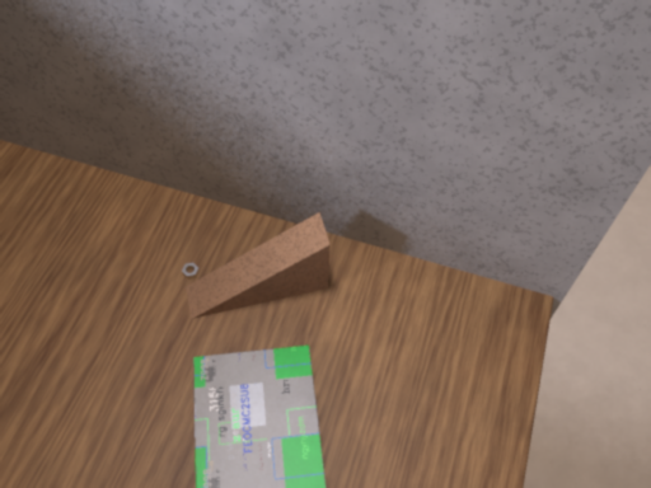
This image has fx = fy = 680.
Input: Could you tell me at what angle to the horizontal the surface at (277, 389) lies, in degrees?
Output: 0°
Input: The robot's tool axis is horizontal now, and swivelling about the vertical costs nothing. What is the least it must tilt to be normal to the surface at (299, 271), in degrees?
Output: 0°
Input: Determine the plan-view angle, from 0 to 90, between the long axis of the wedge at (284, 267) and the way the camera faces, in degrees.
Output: 73°
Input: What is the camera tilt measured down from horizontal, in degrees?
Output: 56°
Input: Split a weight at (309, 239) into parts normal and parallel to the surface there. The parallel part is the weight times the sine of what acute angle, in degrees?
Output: 30°
